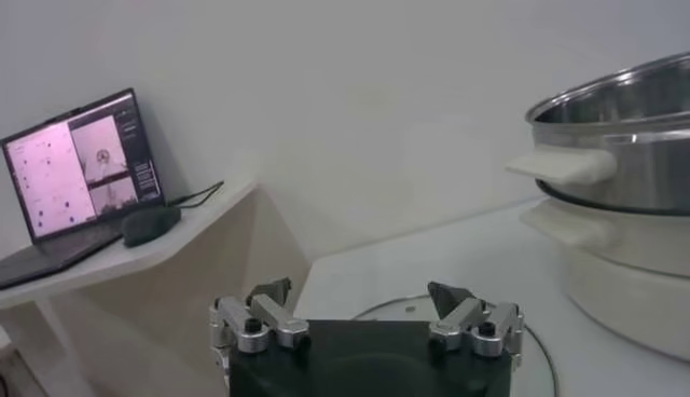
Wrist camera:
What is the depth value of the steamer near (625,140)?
26.5 centimetres.

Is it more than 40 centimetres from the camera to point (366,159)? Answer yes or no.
Yes.

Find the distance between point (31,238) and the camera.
80.6 centimetres.

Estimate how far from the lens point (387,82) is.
66.4 centimetres.

